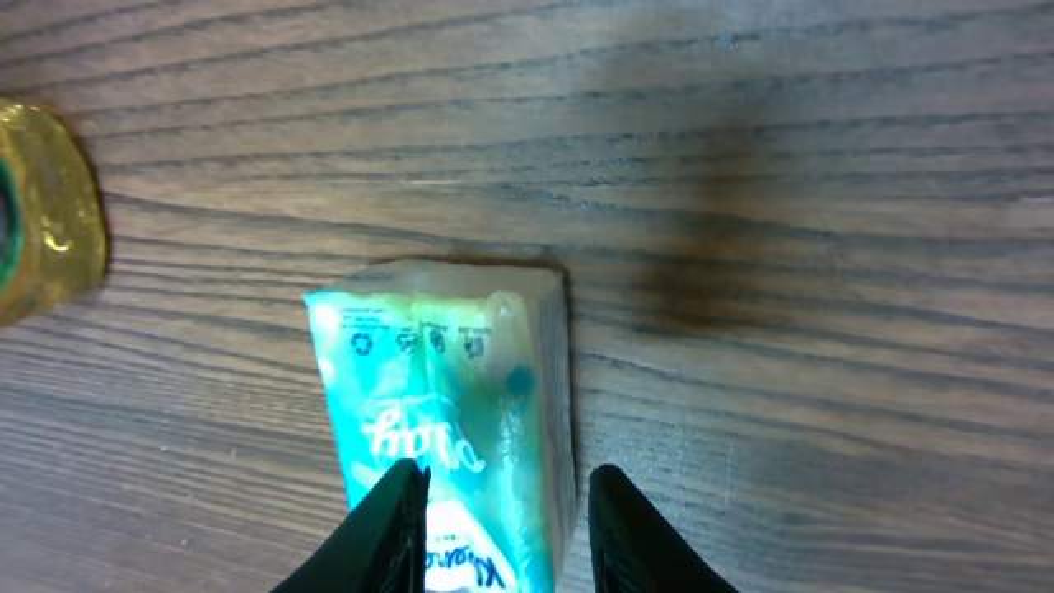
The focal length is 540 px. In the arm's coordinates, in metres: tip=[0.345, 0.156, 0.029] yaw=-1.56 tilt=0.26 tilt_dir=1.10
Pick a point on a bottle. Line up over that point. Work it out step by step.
Bottle: pixel (53, 231)
Going straight down, the gripper lands at: (524, 482)
Error right in the picture ≈ -0.132 m
Error up in the picture ≈ 0.035 m
Picture right, in the arm's axes = (cos(yaw), sin(yaw)) = (cos(-1.56), sin(-1.56)) = (0.011, -1.000)
Picture up, in the arm's axes = (-sin(yaw), cos(yaw)) = (1.000, 0.011)
Move = error right × picture right + error up × picture up = -0.132 × (0.011, -1.000) + 0.035 × (1.000, 0.011) = (0.034, 0.132) m
New position = tip + move = (0.345, 0.156) + (0.034, 0.132) = (0.379, 0.288) m
Distance to move = √(0.034² + 0.132²) = 0.136 m
Lined up before moving (within 0.02 m)? 0.136 ≥ 0.02, so no
